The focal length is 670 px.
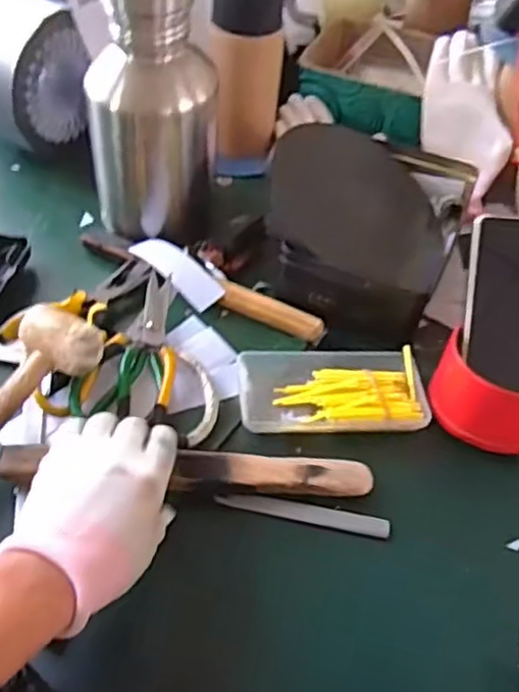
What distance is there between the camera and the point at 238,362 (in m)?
0.581

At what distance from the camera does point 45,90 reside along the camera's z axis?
0.743 metres

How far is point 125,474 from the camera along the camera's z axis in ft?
1.339

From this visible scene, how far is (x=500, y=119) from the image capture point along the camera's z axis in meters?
0.788

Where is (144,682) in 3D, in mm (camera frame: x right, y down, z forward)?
(-76, 226, 423)

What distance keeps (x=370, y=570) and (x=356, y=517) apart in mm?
39

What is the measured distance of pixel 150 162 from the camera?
0.654 m

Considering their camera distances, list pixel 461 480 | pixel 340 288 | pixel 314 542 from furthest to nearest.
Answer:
pixel 340 288, pixel 461 480, pixel 314 542

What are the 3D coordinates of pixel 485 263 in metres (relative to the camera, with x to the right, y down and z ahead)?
(0.177, -0.062, 0.567)

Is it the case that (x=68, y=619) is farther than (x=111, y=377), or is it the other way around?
(x=111, y=377)

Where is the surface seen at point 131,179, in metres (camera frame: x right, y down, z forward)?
(-0.126, -0.159, 0.670)

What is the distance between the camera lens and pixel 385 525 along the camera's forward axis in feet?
1.633

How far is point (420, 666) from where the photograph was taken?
18.25 inches

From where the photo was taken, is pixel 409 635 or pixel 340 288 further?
pixel 340 288

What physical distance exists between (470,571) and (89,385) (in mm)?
326

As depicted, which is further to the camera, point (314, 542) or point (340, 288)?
point (340, 288)

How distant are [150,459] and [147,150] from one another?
0.332 m

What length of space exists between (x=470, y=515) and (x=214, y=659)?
0.722 feet

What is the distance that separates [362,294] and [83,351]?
250 millimetres

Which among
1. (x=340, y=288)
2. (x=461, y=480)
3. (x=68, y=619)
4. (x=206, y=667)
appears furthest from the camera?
(x=340, y=288)

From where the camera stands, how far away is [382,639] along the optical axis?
468mm

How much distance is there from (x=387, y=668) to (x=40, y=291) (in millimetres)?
469

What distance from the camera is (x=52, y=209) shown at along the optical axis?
0.750 m
